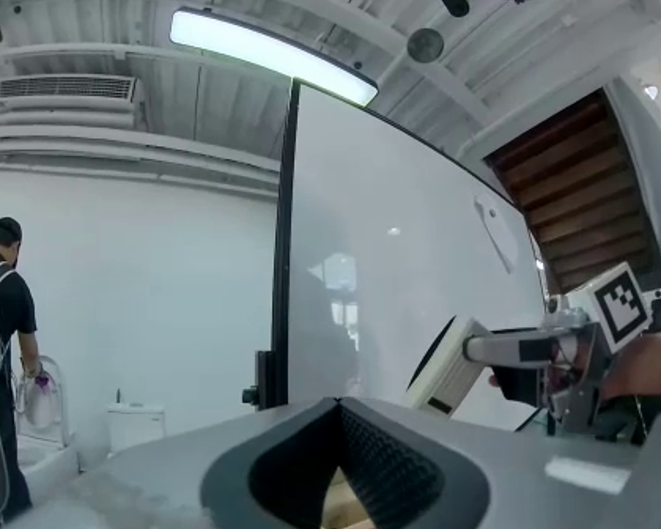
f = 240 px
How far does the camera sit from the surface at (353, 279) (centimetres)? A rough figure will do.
38 centimetres
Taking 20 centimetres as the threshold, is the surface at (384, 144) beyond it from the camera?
yes
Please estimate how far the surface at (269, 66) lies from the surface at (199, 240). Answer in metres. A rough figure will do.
1.45 metres
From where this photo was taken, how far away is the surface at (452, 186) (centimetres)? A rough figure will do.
65 centimetres
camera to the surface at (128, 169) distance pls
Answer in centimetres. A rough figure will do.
166 centimetres
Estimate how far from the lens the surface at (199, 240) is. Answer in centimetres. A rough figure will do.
190 centimetres
